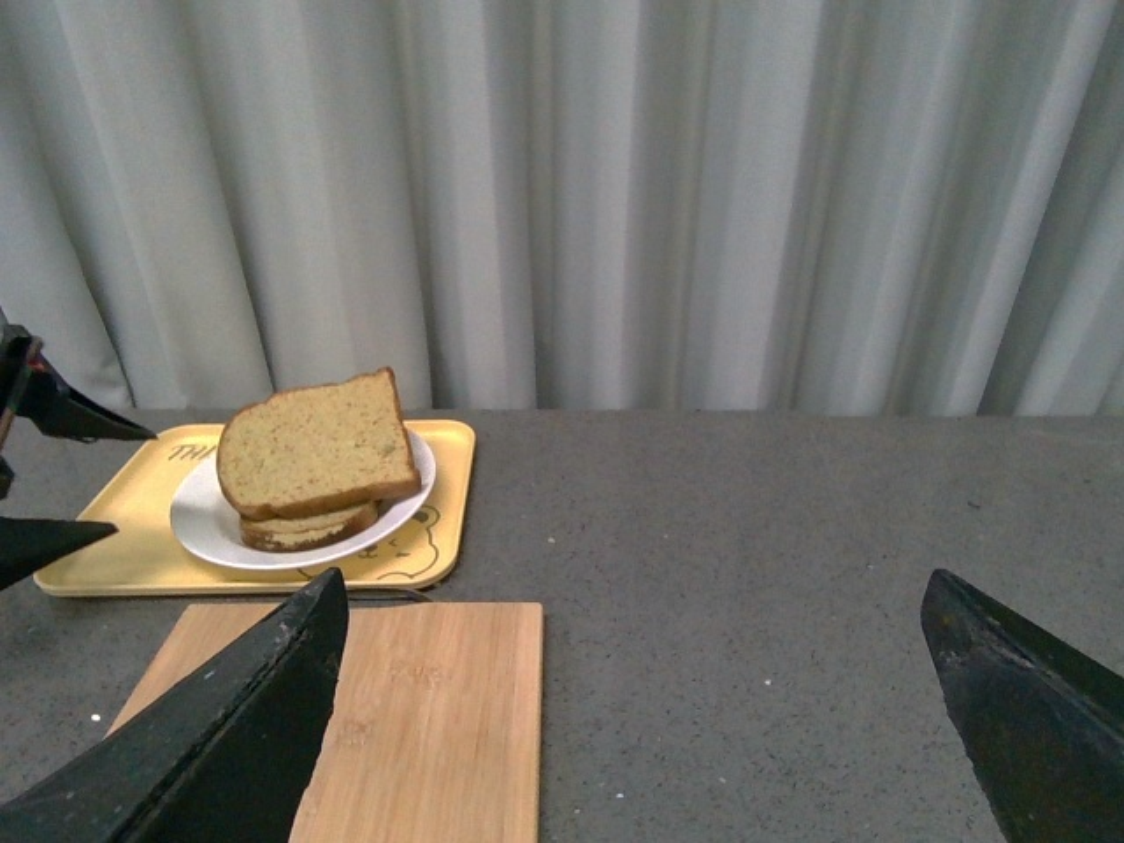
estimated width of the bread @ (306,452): 5.3 in
